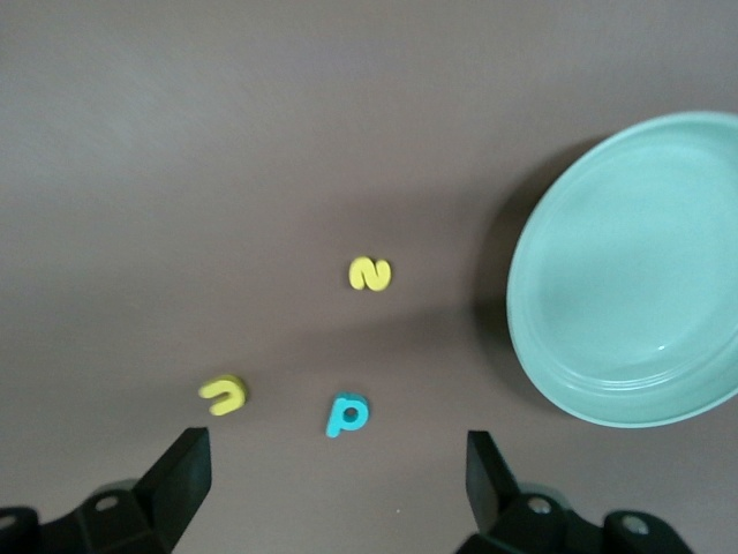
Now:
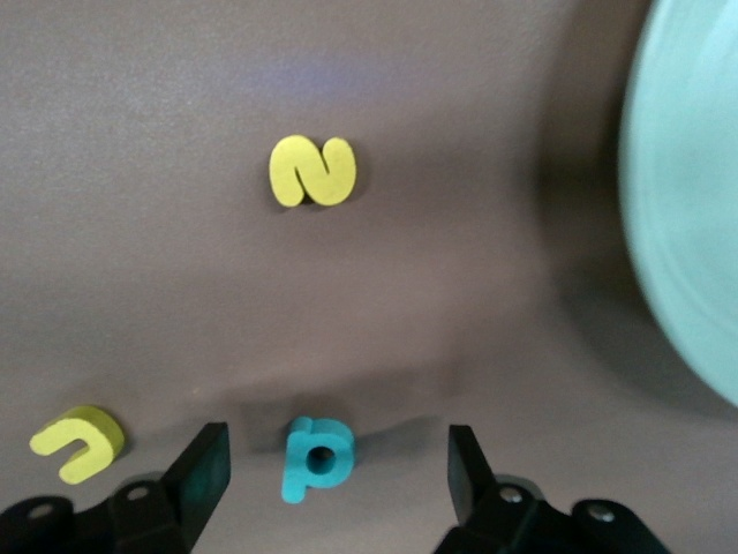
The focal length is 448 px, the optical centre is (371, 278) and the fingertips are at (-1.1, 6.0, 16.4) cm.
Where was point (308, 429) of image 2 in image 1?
[345, 398]
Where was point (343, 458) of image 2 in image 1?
[362, 414]
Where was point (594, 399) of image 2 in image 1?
[491, 395]
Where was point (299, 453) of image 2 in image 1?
[339, 409]
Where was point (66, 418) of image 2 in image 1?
[223, 380]
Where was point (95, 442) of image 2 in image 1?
[234, 394]
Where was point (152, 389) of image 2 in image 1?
[267, 369]
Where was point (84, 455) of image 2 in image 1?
[227, 400]
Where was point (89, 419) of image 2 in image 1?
[233, 381]
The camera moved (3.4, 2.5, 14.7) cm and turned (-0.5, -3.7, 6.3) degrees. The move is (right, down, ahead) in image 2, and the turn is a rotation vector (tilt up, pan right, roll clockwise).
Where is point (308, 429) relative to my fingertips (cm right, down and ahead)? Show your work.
Same point in image 1: (345, 398)
Lens distortion: small
Corrected for the turn = (345, 398) rotated by (0.5, 3.7, -6.3) degrees = (387, 394)
Shift in x = 387 - 308 = 79 px
Pixels from centre = 387 - 371 = 16 px
Depth = (focal length · move right - pixels from centre · move ahead) / shift = (448 · 3.4 - 16 · 14.7) / 79 = (1523.2 - 235.2) / 79 = 1288 / 79 = 16.3 cm
Right of the camera = (x - centre x) · depth / focal length = (308 - 371) · 16.3 / 448 = -2.3 cm
Down from the camera = (y - centre y) · depth / focal length = (429 - 278) · 16.3 / 448 = 5.5 cm
From the fingertips = (right, down, depth) - fingertips = (-2.3, 5.5, 16.3) - (-1.1, 6.0, 16.4) = (-1.2, -0.5, -0.1) cm
Would closing now pinch that exact spot? yes
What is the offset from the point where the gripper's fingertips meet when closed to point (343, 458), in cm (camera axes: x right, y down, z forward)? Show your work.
Same point in image 1: (362, 414)
Lens distortion: small
Corrected for the turn = (362, 414) rotated by (0.5, 3.7, -6.3) degrees = (406, 409)
Shift in x = 406 - 343 = 63 px
Pixels from centre = 406 - 371 = 35 px
Depth = (focal length · move right - pixels from centre · move ahead) / shift = (448 · 3.4 - 35 · 14.7) / 63 = (1523.2 - 514.5) / 63 = 1008.7 / 63 = 16.0 cm
Right of the camera = (x - centre x) · depth / focal length = (343 - 371) · 16.0 / 448 = -1.0 cm
Down from the camera = (y - centre y) · depth / focal length = (458 - 278) · 16.0 / 448 = 6.4 cm
From the fingertips = (right, down, depth) - fingertips = (-1.0, 6.4, 16.0) - (-1.1, 6.0, 16.4) = (0.1, 0.4, -0.4) cm
Would closing now pinch that exact spot? yes
